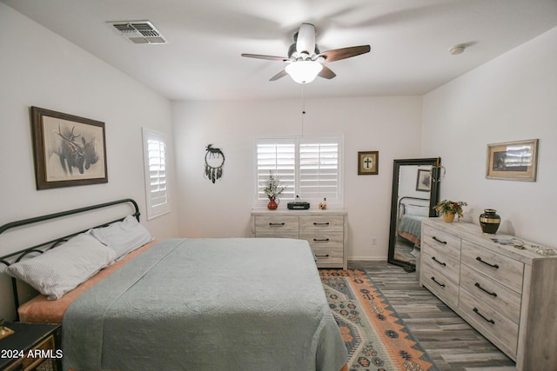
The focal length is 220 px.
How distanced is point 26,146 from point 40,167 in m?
0.18

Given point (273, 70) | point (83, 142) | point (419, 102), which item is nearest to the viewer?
point (83, 142)

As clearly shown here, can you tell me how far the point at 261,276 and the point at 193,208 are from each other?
104 inches

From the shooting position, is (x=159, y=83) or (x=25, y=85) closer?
(x=25, y=85)

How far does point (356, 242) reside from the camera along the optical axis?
4.00 meters

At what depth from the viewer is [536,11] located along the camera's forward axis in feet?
5.59

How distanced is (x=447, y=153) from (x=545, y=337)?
2234mm

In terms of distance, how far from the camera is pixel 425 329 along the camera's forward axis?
2.29 metres

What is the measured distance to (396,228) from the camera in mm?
3773

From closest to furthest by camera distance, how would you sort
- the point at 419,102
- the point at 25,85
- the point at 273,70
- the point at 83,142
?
the point at 25,85 → the point at 83,142 → the point at 273,70 → the point at 419,102

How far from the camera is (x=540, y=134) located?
6.58 ft

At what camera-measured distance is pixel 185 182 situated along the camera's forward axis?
4.06 metres

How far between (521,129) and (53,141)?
4.34m

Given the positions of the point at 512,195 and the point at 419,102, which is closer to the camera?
the point at 512,195

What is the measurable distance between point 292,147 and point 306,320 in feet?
9.69

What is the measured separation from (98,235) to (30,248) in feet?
1.60

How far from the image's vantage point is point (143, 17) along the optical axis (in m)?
1.75

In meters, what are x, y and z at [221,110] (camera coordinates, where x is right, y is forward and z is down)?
(-1.02, 3.94, -1.34)

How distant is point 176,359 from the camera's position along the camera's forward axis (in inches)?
56.4

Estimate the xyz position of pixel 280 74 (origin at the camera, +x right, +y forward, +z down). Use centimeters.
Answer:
(2, 221, -111)

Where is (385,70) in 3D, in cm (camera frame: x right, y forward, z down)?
(132, 274, -143)

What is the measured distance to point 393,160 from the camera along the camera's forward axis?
3.83 metres

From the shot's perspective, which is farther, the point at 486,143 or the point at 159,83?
the point at 159,83
